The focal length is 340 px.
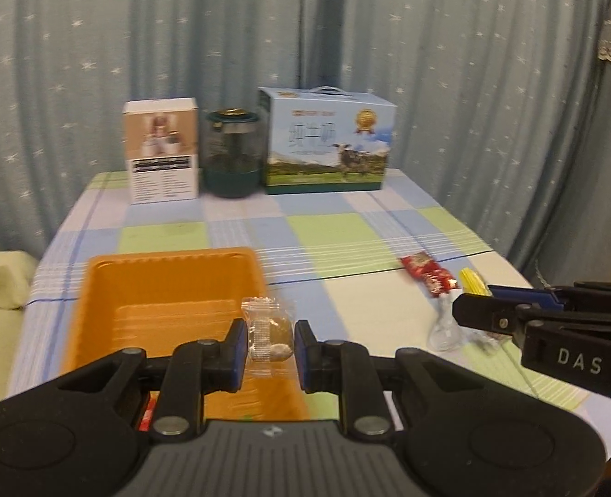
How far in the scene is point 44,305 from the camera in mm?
364

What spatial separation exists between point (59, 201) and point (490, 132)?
1431mm

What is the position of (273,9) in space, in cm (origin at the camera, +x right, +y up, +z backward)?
(-5.8, 51.2, -60.8)

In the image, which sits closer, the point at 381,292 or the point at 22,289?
the point at 381,292

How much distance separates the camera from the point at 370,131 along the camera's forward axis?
687 mm

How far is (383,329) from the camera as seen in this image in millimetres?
435

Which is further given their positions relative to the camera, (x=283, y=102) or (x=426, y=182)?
(x=426, y=182)

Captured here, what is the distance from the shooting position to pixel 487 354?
40.8 cm

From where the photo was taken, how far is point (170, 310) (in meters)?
0.41

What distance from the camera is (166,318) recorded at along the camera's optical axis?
15.56 inches

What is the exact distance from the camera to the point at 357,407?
2.70 inches

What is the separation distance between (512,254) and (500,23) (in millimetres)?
1045

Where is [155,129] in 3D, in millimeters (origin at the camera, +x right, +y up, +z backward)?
(-263, 212, -544)

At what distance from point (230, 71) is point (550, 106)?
1117 millimetres

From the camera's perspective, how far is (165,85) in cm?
68.7

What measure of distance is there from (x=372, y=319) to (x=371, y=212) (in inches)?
11.71

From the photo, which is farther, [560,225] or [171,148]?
[560,225]

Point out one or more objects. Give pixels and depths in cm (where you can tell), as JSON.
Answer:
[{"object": "white box", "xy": [161, 150], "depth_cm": 56.9}, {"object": "clear-wrapped brown snack", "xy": [268, 336]}, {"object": "clear wrapper", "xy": [444, 334]}, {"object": "orange tray", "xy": [134, 274], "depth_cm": 38.5}, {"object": "dark green jar", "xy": [233, 154], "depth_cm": 61.9}, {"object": "blue milk carton box", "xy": [327, 141], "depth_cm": 67.1}]
